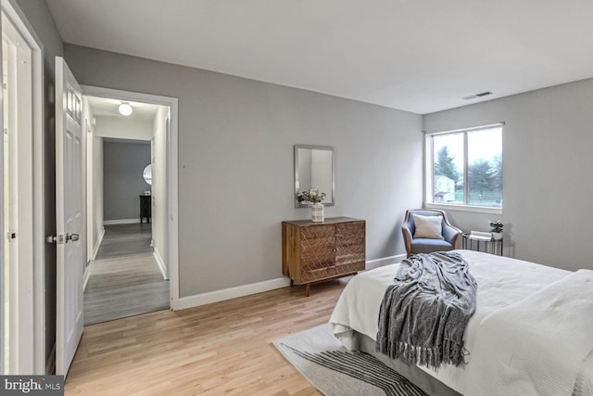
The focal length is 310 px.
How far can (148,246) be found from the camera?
20.7 feet

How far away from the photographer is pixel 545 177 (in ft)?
12.6

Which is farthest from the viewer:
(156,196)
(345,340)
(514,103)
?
(156,196)

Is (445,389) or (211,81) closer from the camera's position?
(445,389)

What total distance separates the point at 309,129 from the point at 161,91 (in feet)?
5.98

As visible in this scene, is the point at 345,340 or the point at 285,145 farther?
the point at 285,145

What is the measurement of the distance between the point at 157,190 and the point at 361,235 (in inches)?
134

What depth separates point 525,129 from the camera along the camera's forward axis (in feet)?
13.1

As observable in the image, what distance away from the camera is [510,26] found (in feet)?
7.70

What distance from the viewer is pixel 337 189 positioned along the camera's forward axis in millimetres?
4348

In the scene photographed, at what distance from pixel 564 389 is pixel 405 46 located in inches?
102

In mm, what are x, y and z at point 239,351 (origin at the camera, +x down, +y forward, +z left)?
(1218, 2441, 454)

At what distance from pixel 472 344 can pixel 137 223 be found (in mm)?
9816

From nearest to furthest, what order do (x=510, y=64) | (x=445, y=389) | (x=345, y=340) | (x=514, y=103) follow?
(x=445, y=389) < (x=345, y=340) < (x=510, y=64) < (x=514, y=103)

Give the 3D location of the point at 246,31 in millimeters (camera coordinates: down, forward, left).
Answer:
(-1341, 2477, 401)

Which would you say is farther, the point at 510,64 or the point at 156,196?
the point at 156,196

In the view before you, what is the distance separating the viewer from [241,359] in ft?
7.64

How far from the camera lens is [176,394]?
6.34 feet

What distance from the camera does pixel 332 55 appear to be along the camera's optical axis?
9.57ft

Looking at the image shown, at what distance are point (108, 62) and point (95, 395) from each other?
2.70 meters

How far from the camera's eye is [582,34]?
8.13 feet

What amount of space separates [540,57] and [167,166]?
4.02m

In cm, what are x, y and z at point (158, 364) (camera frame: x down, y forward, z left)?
(123, 227, 102)
